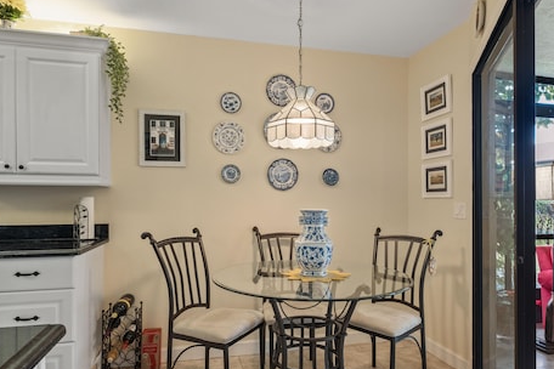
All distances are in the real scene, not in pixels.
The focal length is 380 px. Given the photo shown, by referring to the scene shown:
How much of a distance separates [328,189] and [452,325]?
1400 millimetres

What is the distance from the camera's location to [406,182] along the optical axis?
11.1 ft

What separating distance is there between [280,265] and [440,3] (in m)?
2.05

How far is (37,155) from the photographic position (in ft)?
7.82

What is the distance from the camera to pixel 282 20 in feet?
9.06

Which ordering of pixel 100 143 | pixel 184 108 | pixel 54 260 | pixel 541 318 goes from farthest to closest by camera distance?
1. pixel 541 318
2. pixel 184 108
3. pixel 100 143
4. pixel 54 260

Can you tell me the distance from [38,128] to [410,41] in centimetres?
280

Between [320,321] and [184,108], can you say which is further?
[184,108]

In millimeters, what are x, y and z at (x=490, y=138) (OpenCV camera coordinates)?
(1291, -273, 2311)

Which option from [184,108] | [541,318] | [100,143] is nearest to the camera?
[100,143]

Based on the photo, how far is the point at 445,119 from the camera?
2934 mm

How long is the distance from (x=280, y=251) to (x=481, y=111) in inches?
68.1

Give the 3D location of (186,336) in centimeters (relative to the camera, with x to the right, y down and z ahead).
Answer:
(-53, 89, 217)

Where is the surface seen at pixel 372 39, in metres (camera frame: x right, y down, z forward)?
(0.76, -1.16, 3.08)

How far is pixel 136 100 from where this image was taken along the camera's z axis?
2891 millimetres

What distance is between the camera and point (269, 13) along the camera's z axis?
2.68m

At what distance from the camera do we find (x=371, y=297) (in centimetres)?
180

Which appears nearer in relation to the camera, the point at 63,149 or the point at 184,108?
the point at 63,149

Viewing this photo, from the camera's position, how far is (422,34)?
2.99 meters

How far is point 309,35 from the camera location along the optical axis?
3.02 m

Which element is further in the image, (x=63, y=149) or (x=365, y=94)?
(x=365, y=94)

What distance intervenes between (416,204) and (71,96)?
2767 millimetres

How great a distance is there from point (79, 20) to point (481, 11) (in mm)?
2682
